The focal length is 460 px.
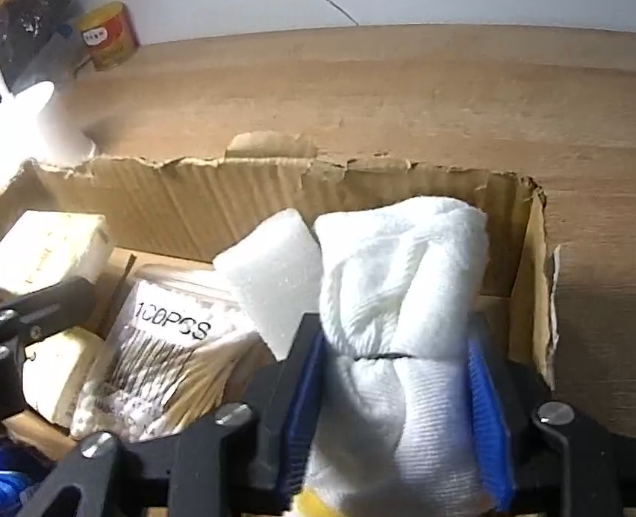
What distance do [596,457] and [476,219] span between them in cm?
7.4

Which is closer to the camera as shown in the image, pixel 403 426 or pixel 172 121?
pixel 403 426

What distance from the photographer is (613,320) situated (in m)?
0.164

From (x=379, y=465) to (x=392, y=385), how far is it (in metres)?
0.019

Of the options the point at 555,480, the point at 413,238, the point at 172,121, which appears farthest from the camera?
the point at 172,121

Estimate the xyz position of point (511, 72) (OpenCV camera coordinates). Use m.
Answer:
(0.137, -0.133, 0.289)

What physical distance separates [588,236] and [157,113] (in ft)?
1.086

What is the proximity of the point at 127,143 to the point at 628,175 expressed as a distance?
352 mm

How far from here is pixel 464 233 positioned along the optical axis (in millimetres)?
116

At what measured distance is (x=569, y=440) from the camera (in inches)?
2.63

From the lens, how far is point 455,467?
9.2 cm

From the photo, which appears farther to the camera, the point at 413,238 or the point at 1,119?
the point at 1,119

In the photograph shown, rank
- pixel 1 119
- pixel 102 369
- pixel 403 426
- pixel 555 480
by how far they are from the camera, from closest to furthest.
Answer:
pixel 555 480
pixel 403 426
pixel 102 369
pixel 1 119

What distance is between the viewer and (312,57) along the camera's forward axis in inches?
14.07

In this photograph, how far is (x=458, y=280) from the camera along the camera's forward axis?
0.112 m

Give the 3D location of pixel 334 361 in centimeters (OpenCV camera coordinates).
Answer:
(0.4, 2.5, 11.1)

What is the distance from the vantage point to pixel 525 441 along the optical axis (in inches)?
2.83

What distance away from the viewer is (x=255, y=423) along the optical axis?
82 mm

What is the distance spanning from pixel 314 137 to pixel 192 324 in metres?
0.159

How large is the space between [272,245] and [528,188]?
8.6 centimetres

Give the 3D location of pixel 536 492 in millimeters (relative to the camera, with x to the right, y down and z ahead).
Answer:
(34, 41, 63)

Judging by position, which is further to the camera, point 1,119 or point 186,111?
point 186,111

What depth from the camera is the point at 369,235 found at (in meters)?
0.123
